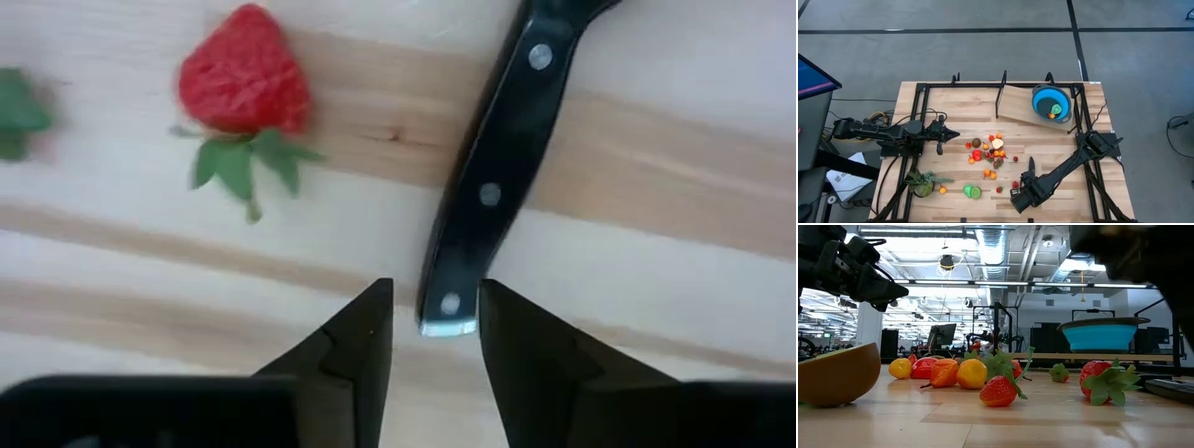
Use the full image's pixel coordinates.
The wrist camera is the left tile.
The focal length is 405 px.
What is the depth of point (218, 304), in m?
0.144
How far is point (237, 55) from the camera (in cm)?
9.6
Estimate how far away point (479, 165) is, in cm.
11.2
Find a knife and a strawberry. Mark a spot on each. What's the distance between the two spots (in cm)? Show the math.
Knife: pixel (499, 162), depth ≈ 11.2 cm
Strawberry: pixel (243, 91), depth ≈ 9.4 cm
Offset across the image ≈ 6.6 cm
Depth offset = 11.2 − 9.4 = 1.8 cm
Straight-line distance = √(offset across the image² + depth offset²) = √(6.6² + 1.8²) = 6.8 cm
